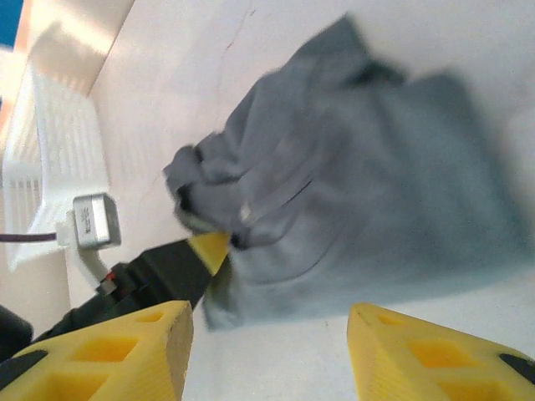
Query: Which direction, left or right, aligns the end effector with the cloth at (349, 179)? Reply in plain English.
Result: With respect to the fingers, the cloth at (349, 179) is located on the right.
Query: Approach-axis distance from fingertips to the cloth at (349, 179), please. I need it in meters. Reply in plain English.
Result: Along where the gripper points, the separation between its tips and the cloth at (349, 179) is 0.118 m.
